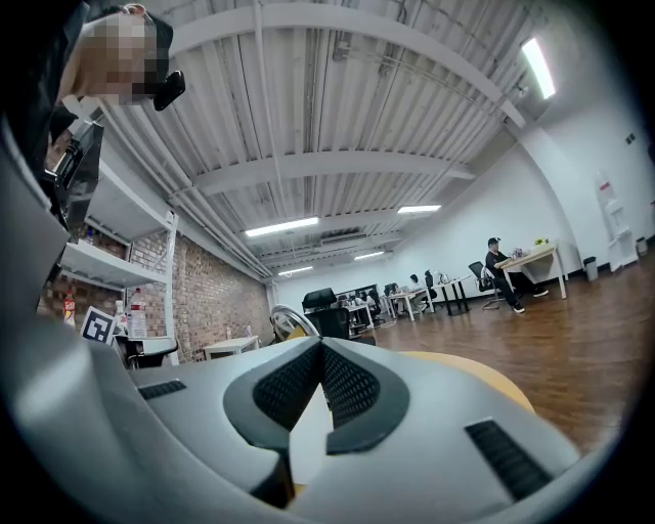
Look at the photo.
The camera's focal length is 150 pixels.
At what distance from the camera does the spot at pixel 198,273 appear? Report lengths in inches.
77.7
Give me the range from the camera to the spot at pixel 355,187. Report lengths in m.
2.675
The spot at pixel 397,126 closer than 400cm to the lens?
Yep.
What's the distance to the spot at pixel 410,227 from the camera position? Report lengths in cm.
439.0
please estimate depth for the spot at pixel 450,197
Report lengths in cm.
300.7
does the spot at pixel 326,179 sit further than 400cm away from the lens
Nope.
